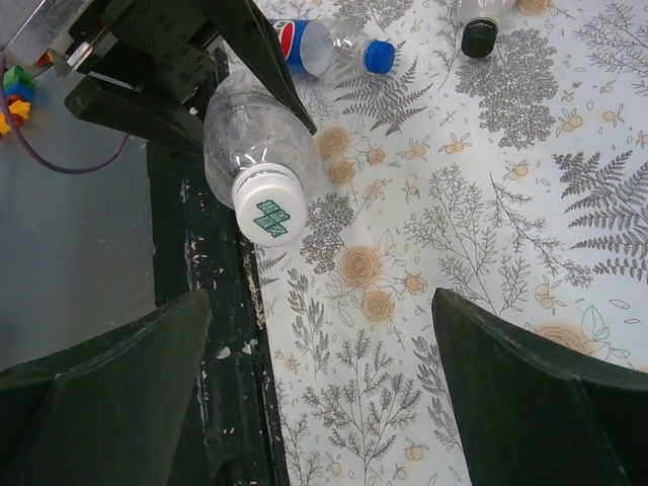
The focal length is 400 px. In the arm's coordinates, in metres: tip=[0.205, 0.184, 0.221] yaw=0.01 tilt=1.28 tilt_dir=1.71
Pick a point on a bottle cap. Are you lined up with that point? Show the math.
Bottle cap: pixel (480, 32)
Where the gripper would land, going straight down: (422, 357)
Error right in the image ≈ 0.087 m
Error up in the image ≈ 0.277 m
Image right, in the arm's axes = (cos(yaw), sin(yaw)) = (cos(0.01), sin(0.01)) = (1.000, 0.010)
Image up, in the arm's axes = (-sin(yaw), cos(yaw)) = (-0.010, 1.000)
Move = error right · image right + error up · image up = 0.087 · (1.000, 0.010) + 0.277 · (-0.010, 1.000) = (0.084, 0.278) m
Target = tip + move = (0.205, 0.184) + (0.084, 0.278) = (0.289, 0.462) m
Distance to move = √(0.084² + 0.278²) = 0.290 m
Lined up (within 0.02 m)? 0.290 ≥ 0.02, so no
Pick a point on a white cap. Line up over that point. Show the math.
White cap: pixel (268, 197)
Where the gripper would land, going straight down: (422, 357)
Error right in the image ≈ -0.017 m
Error up in the image ≈ 0.040 m
Image right, in the arm's axes = (cos(yaw), sin(yaw)) = (cos(0.01), sin(0.01)) = (1.000, 0.010)
Image up, in the arm's axes = (-sin(yaw), cos(yaw)) = (-0.010, 1.000)
Move = error right · image right + error up · image up = -0.017 · (1.000, 0.010) + 0.040 · (-0.010, 1.000) = (-0.017, 0.040) m
Target = tip + move = (0.205, 0.184) + (-0.017, 0.040) = (0.188, 0.224) m
Distance to move = √((-0.017)² + 0.040²) = 0.043 m
Lined up before the move (within 0.02 m)? 0.043 ≥ 0.02, so no
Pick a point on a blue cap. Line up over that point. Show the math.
Blue cap: pixel (381, 53)
Where the gripper would land, going straight down: (422, 357)
Error right in the image ≈ -0.004 m
Error up in the image ≈ 0.285 m
Image right, in the arm's axes = (cos(yaw), sin(yaw)) = (cos(0.01), sin(0.01)) = (1.000, 0.010)
Image up, in the arm's axes = (-sin(yaw), cos(yaw)) = (-0.010, 1.000)
Move = error right · image right + error up · image up = -0.004 · (1.000, 0.010) + 0.285 · (-0.010, 1.000) = (-0.007, 0.285) m
Target = tip + move = (0.205, 0.184) + (-0.007, 0.285) = (0.198, 0.469) m
Distance to move = √((-0.007)² + 0.285²) = 0.285 m
Lined up before the move (within 0.02 m)? 0.285 ≥ 0.02, so no
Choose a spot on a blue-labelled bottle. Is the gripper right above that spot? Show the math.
Blue-labelled bottle: pixel (331, 50)
Where the gripper would land, going straight down: (422, 357)
Error right in the image ≈ -0.060 m
Error up in the image ≈ 0.320 m
Image right, in the arm's axes = (cos(yaw), sin(yaw)) = (cos(0.01), sin(0.01)) = (1.000, 0.010)
Image up, in the arm's axes = (-sin(yaw), cos(yaw)) = (-0.010, 1.000)
Move = error right · image right + error up · image up = -0.060 · (1.000, 0.010) + 0.320 · (-0.010, 1.000) = (-0.063, 0.319) m
Target = tip + move = (0.205, 0.184) + (-0.063, 0.319) = (0.142, 0.503) m
Distance to move = √((-0.063)² + 0.319²) = 0.325 m
Lined up (within 0.02 m)? 0.325 ≥ 0.02, so no
